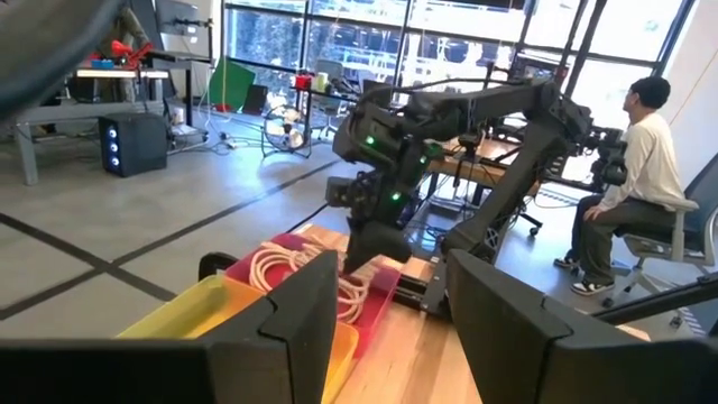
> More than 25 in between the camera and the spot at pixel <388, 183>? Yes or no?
no
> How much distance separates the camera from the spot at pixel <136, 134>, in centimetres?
313.8 cm
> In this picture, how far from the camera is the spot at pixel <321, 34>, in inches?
186.9 in
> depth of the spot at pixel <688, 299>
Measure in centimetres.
50.2 cm
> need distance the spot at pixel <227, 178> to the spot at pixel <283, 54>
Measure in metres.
2.396 m
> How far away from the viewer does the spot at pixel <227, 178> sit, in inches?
136.7 in
